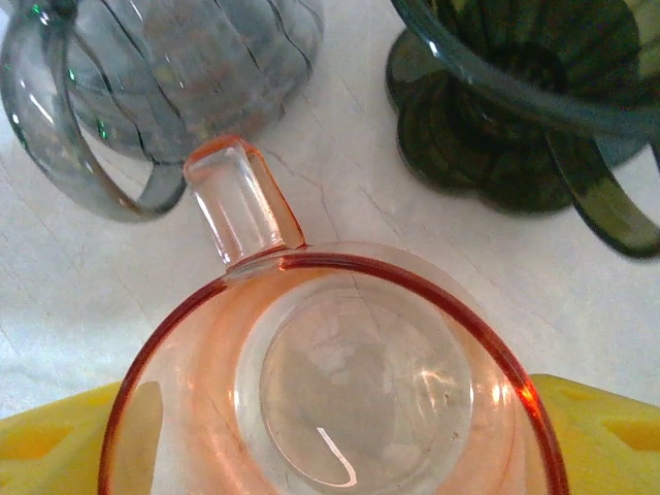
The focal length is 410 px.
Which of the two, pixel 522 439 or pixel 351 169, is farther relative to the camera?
pixel 351 169

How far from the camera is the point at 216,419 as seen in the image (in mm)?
151

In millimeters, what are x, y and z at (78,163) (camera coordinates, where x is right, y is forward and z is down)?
(-58, 95, -20)

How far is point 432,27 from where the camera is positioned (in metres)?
0.080

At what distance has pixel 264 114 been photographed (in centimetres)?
14.7

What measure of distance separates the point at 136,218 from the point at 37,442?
68 millimetres

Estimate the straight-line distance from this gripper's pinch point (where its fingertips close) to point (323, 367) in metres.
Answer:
0.056

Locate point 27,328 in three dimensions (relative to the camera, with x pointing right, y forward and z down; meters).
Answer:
(-0.123, 0.166, 0.033)

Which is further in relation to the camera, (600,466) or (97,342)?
(97,342)

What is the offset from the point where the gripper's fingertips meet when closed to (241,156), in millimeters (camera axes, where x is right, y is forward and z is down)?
(-21, 0, -56)

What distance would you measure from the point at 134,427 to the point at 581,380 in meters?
0.140

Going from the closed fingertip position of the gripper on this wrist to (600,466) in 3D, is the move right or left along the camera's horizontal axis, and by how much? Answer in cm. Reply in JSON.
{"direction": "right", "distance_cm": 4.5}

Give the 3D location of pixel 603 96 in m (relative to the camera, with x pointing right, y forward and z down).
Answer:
(0.088, 0.127, -0.048)

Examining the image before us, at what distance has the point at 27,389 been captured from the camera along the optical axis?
0.530 feet

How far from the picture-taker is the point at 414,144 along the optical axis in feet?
0.512

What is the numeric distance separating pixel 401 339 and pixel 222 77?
0.107m

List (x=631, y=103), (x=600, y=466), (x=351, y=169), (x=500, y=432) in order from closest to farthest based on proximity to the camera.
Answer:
(x=600, y=466)
(x=631, y=103)
(x=500, y=432)
(x=351, y=169)

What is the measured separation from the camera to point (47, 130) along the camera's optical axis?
90 mm

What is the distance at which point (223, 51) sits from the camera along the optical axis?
0.120 m

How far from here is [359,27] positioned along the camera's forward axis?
171 millimetres

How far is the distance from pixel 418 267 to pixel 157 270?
103 mm

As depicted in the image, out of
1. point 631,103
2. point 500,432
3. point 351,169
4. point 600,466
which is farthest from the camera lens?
point 351,169

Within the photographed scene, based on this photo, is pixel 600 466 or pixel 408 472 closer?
pixel 600 466

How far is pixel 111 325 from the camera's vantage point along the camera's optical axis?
0.531 ft

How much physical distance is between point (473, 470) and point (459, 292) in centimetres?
6.1

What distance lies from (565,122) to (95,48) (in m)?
0.115

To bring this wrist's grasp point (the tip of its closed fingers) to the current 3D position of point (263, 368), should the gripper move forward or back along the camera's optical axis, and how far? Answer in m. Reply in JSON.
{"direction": "forward", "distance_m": 0.058}
